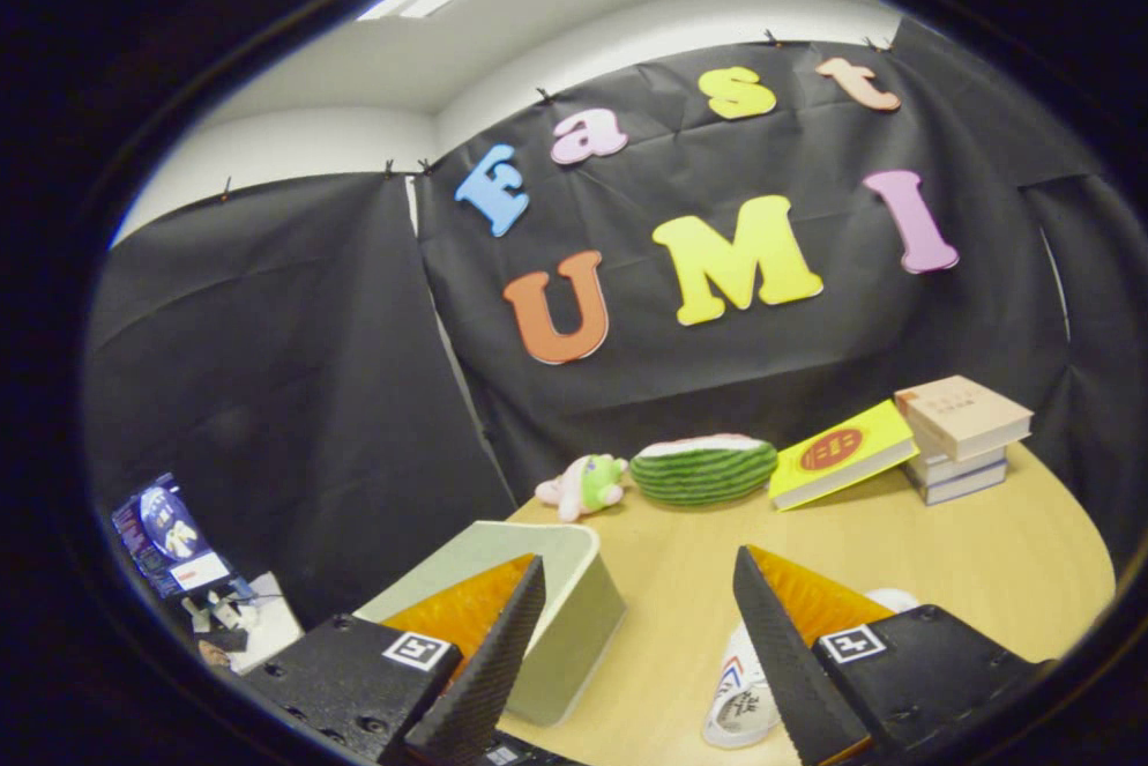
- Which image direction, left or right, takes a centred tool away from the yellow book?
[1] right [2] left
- 2
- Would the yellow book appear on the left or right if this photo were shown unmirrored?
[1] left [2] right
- 2
